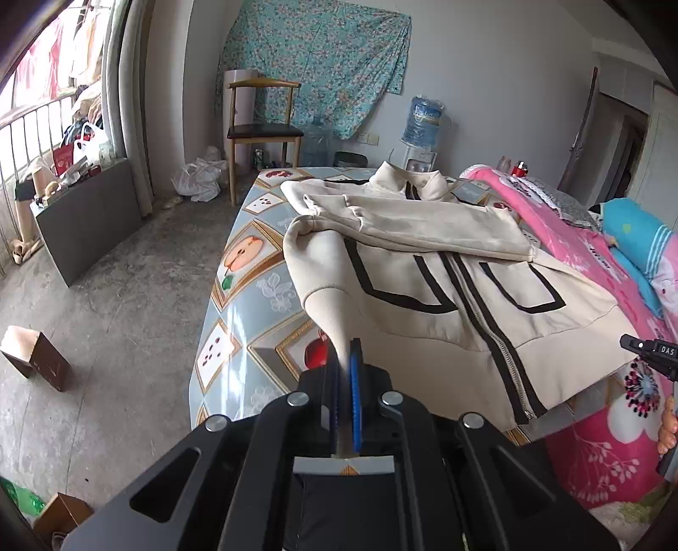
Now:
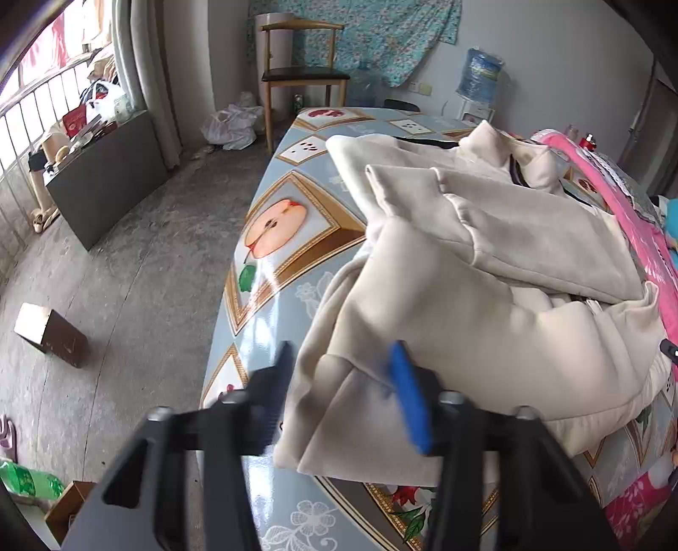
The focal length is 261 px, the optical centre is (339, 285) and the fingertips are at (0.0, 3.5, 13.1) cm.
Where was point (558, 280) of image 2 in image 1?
[421, 241]
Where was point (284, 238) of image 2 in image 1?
[249, 258]
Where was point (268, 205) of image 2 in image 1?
[238, 241]
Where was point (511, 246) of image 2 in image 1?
[390, 229]
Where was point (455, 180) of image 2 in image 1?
[356, 200]
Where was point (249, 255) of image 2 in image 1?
[228, 270]
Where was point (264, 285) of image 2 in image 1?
[238, 283]
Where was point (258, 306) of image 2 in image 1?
[234, 295]
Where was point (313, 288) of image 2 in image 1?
[267, 282]
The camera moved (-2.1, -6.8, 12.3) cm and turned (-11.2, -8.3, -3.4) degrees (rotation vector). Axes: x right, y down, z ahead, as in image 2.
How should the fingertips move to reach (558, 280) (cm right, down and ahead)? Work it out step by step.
Same point in image 1: (421, 241)
Lens distortion: too large to triangulate
Depth by eye ≈ 17.2 cm
Right of the camera ≈ 19.5 cm
Down from the camera ≈ -0.5 cm
Offset = (right, down, depth) − fingertips = (19.5, -0.5, 17.2) − (0.0, 3.5, 13.1) = (19.5, -4.0, 4.1) cm
Between the fingers? no
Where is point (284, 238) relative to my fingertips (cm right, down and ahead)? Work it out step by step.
Same point in image 1: (249, 258)
Lens distortion: small
Without the rotation = (249, 258) rotated by (11.2, 8.3, 3.4) degrees = (290, 202)
Parallax in y = 202 − 238 = -36 px
Pixels from centre = 202 − 285 = -83 px
Depth = (focal length × move down − pixels from centre × move ahead) ÷ parallax = (261 × (-6.8) − (-83) × 12.3) ÷ (-36) = (-1774.8 − (-1020.9)) ÷ (-36) = -753.9 ÷ (-36) = 20.9 cm
Right of the camera ≈ -4.5 cm
Down from the camera ≈ -3.9 cm
Offset = (right, down, depth) − fingertips = (-4.5, -3.9, 20.9) − (0.0, 3.5, 13.1) = (-4.5, -7.4, 7.8) cm
Between the fingers? no
